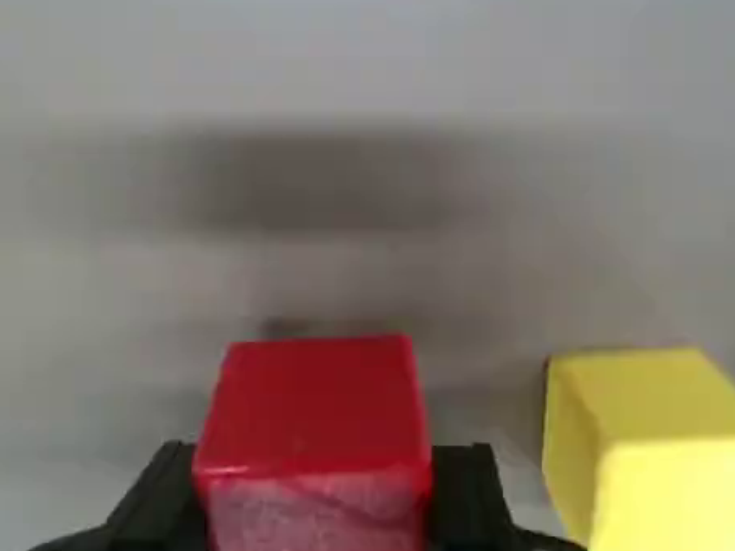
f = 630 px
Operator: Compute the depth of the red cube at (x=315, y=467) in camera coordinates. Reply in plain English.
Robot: Along the camera's viewing axis, the red cube at (x=315, y=467) is 11.7 cm out.
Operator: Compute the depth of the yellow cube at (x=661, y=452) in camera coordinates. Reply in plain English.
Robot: Along the camera's viewing axis, the yellow cube at (x=661, y=452) is 16.5 cm out.
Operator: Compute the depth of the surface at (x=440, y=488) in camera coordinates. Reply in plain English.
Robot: Along the camera's viewing axis, the surface at (x=440, y=488) is 12.2 cm out.
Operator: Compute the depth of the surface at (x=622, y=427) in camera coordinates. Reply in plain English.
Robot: Along the camera's viewing axis, the surface at (x=622, y=427) is 17.3 cm out.
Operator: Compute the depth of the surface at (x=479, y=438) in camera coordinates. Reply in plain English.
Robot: Along the camera's viewing axis, the surface at (x=479, y=438) is 22.1 cm out.
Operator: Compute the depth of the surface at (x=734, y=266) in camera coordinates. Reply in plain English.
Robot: Along the camera's viewing axis, the surface at (x=734, y=266) is 20.0 cm out.
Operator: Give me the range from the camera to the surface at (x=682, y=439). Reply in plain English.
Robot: Relative to the camera, the surface at (x=682, y=439) sits at a depth of 16.7 cm.
